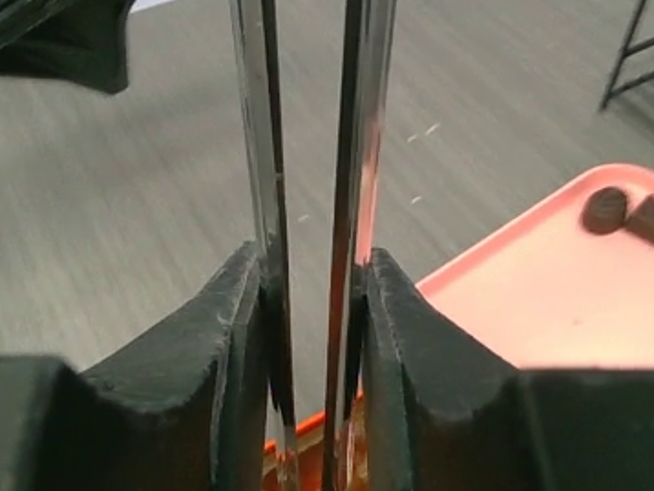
Can you tell me whether the point at (103, 340) or the point at (388, 355) is closer to the camera?
point at (388, 355)

Tell which is farther away: the point at (221, 205) or the point at (455, 365).
point at (221, 205)

What's the camera depth reading for the point at (116, 338) in cm? Just the number.
39.2

Tell me how far it is between the point at (116, 338) and the point at (221, 205). Use cm. Just the number.
10.7

